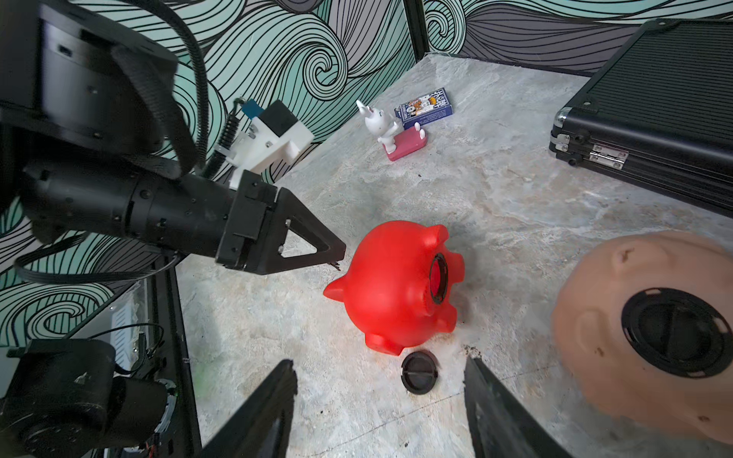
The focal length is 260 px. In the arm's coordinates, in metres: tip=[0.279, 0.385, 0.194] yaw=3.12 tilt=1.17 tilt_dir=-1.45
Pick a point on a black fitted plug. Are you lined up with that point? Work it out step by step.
Black fitted plug: pixel (674, 331)
Spot straight below the gripper: (439, 420)
Error right in the picture: about 0.146 m
Error up in the picture: about 0.029 m
Picture right, in the arm's axes = (cos(yaw), sin(yaw)) = (cos(3.12), sin(3.12)) = (-1.000, 0.022)
Picture up, in the arm's axes = (-sin(yaw), cos(yaw)) = (-0.022, -1.000)
Move = error right * picture right + error up * picture up = 0.146 * (-1.000, 0.022) + 0.029 * (-0.022, -1.000) = (-0.147, -0.026) m
Target = tip + move = (0.279, 0.385) + (-0.147, -0.026) = (0.132, 0.359) m
Length of the move = sqrt((-0.147)^2 + (-0.026)^2) = 0.149 m
Lined up (within 0.02 m)? 0.149 >= 0.02, so no
